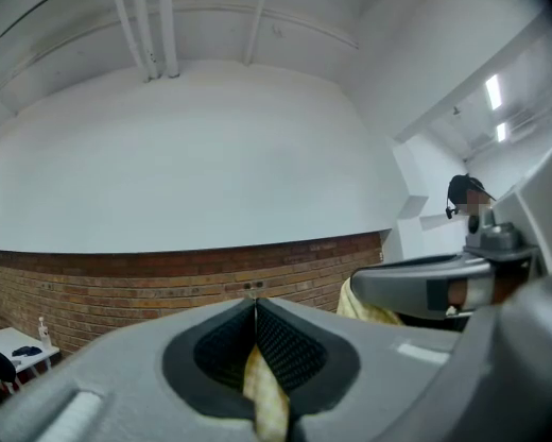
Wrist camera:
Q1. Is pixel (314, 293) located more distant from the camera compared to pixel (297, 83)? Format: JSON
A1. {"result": false}

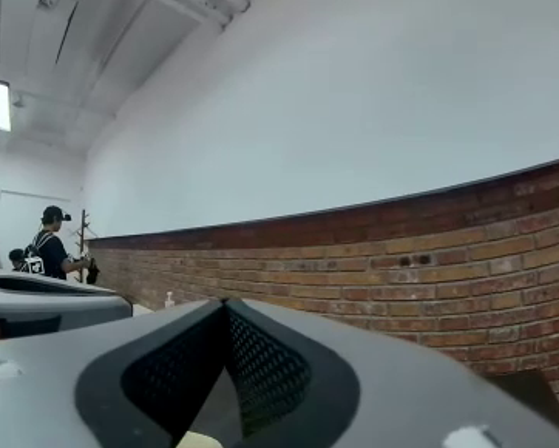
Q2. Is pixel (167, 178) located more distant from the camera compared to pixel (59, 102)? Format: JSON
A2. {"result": false}

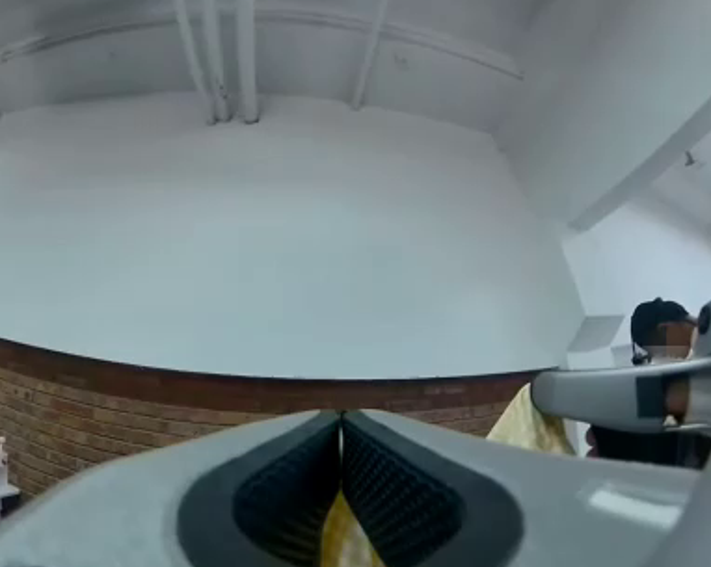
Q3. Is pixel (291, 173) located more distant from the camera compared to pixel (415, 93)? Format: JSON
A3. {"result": false}

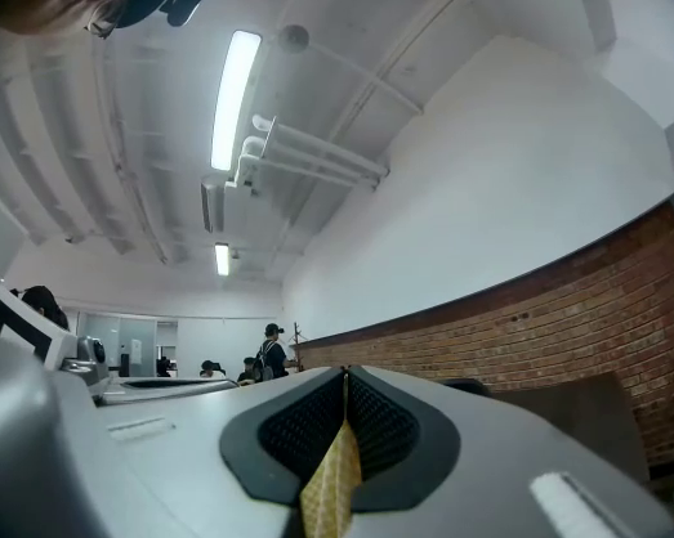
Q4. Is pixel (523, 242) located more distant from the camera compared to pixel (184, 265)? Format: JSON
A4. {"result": false}

